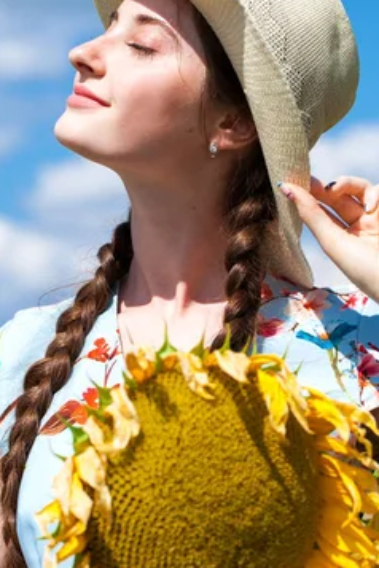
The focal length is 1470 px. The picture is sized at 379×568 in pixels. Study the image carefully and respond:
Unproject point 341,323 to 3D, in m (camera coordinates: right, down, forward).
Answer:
(0.32, 0.08, 3.08)

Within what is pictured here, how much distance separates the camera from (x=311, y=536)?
81.0 inches

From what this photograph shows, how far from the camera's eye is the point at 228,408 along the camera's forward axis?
198cm

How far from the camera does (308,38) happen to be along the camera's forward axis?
313cm

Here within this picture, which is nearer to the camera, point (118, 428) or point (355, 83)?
point (118, 428)

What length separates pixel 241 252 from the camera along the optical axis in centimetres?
310

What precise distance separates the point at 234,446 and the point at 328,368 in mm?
1065

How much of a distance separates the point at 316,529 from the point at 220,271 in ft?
3.90

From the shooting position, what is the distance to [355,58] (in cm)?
334

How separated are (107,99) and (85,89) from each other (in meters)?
0.07

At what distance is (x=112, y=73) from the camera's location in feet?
9.73

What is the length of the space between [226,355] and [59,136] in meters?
1.08

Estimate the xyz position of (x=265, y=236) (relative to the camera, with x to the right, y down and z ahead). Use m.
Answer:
(0.16, -0.10, 3.18)

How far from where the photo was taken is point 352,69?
10.9 ft

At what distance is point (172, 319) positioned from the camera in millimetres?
3146

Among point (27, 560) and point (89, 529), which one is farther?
point (27, 560)

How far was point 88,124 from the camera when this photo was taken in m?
2.92

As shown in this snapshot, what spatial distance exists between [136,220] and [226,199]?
0.67 feet

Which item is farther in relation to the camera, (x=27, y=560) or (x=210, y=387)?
(x=27, y=560)

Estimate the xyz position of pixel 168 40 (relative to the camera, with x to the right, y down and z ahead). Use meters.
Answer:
(-0.05, -0.51, 3.08)

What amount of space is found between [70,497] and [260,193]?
1.45 meters
